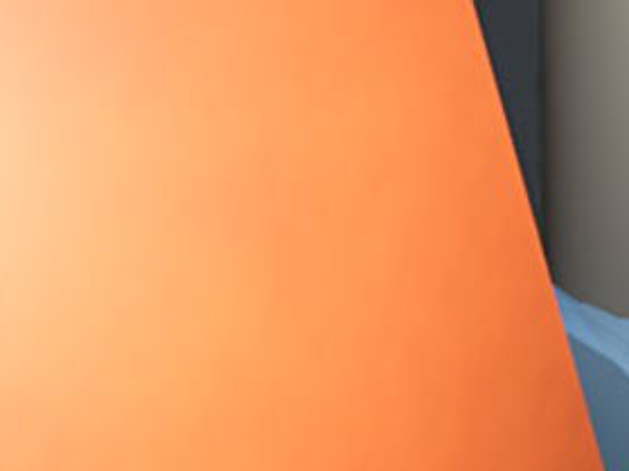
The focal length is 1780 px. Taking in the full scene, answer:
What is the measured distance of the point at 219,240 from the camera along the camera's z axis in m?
0.518

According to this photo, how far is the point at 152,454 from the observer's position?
1.719 ft

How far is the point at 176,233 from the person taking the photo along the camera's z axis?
50.3 centimetres

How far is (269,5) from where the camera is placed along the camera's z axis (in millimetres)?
504
